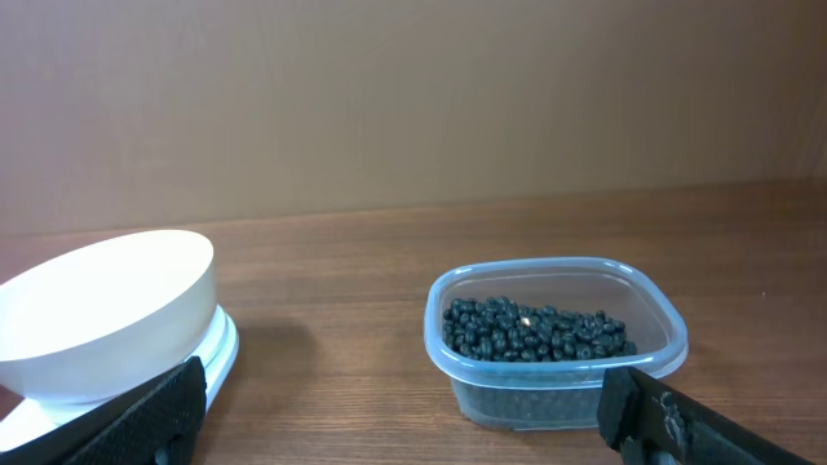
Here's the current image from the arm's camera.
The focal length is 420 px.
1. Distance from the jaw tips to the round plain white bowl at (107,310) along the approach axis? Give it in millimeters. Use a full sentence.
The remaining forward travel before the fingers are even with the round plain white bowl at (107,310) is 240 millimeters.
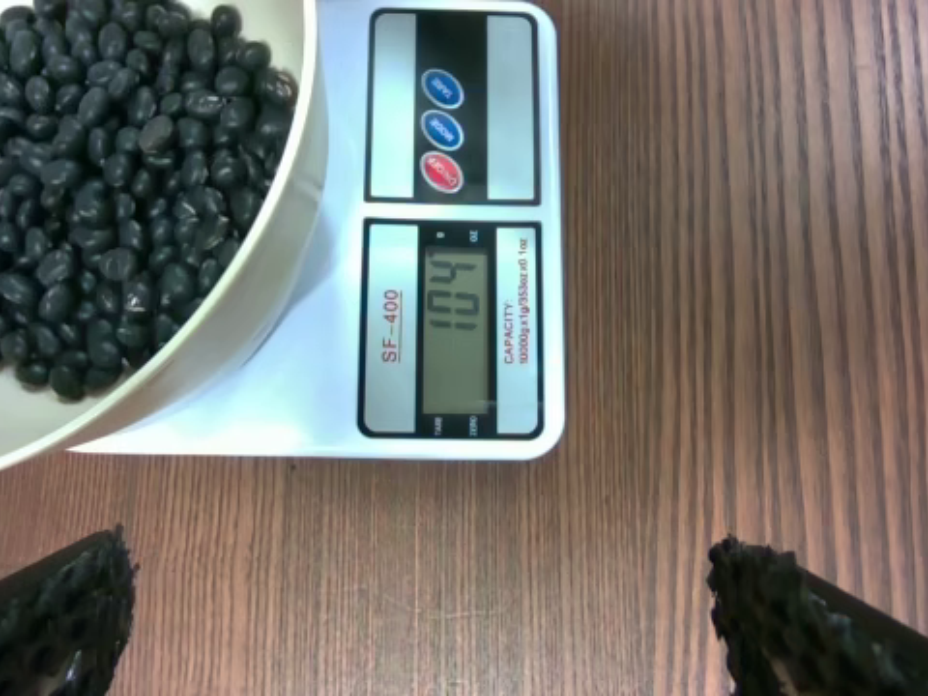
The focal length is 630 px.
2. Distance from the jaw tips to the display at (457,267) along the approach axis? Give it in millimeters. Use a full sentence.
The remaining forward travel before the fingers are even with the display at (457,267) is 116 millimeters.
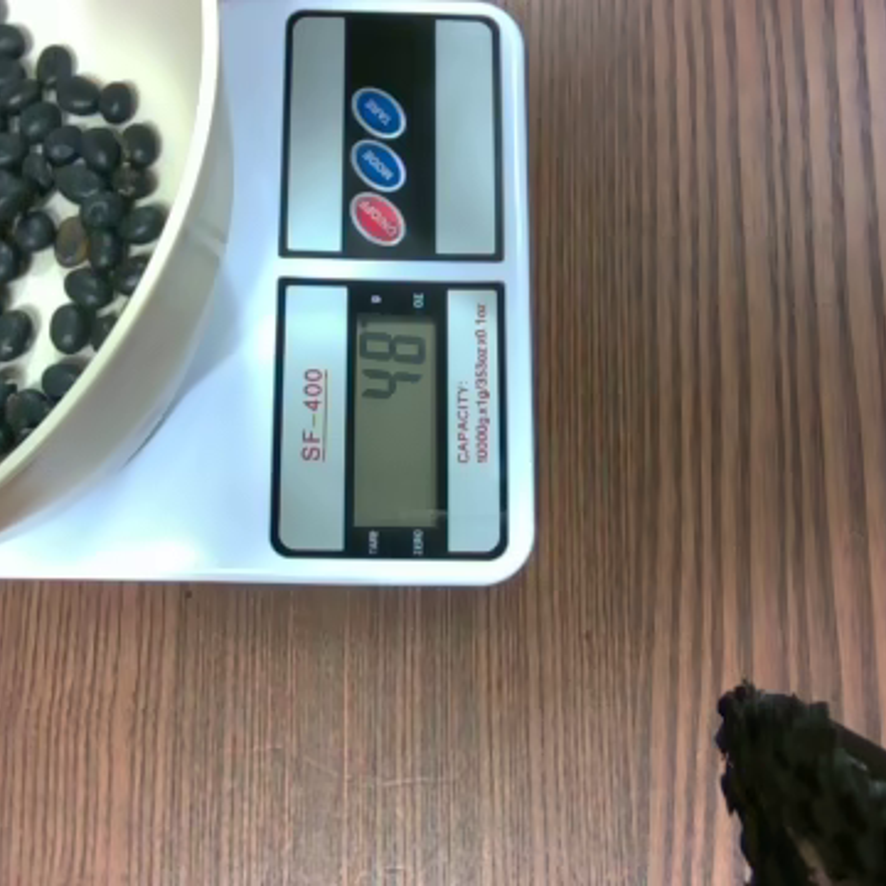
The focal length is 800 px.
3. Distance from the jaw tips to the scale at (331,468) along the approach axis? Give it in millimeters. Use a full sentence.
The remaining forward travel before the fingers are even with the scale at (331,468) is 99 millimeters.
